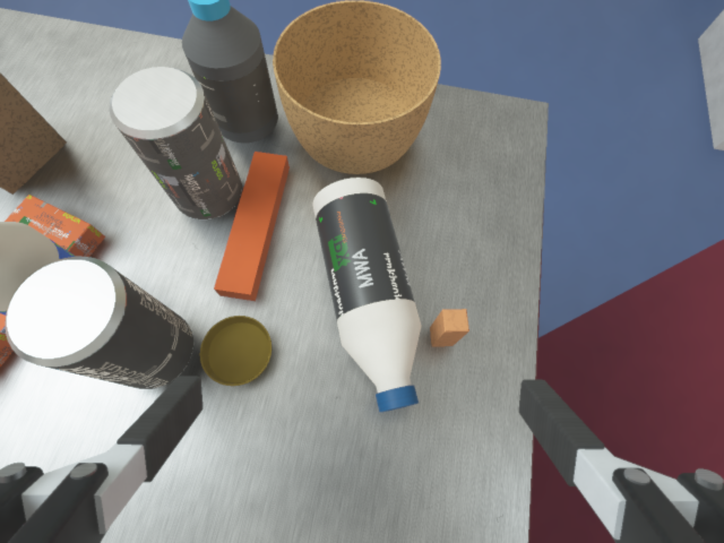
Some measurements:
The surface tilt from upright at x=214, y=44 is 37 degrees.
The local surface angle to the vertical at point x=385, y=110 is 90 degrees.
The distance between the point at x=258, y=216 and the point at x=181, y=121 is 10.9 centimetres.
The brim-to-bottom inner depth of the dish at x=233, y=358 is 1.0 centimetres.
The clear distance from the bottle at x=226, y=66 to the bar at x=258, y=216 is 2.7 centimetres.
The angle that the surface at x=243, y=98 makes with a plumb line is 0 degrees.
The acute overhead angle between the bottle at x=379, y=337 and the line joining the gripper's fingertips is 77 degrees.
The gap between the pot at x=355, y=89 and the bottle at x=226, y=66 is 1.0 centimetres.
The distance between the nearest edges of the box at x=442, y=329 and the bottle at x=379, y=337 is 1.3 centimetres.
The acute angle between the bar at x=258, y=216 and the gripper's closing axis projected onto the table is 82 degrees.
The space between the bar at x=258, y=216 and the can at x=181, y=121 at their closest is 0.6 centimetres.
